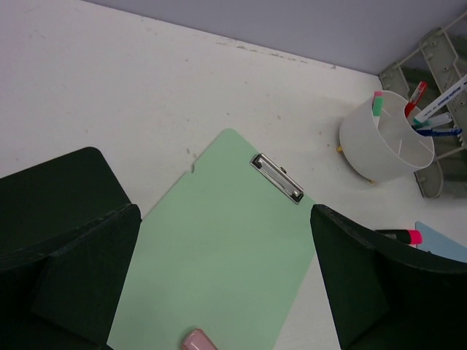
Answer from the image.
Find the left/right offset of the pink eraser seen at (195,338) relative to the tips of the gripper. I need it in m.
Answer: Something like 0.036 meters to the left.
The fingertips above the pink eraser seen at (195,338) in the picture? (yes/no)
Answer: Yes.
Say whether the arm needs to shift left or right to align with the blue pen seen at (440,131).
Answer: Right!
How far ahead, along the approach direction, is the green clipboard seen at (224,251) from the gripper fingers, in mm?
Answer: 75 millimeters or so.
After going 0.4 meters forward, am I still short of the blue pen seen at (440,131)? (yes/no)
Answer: no
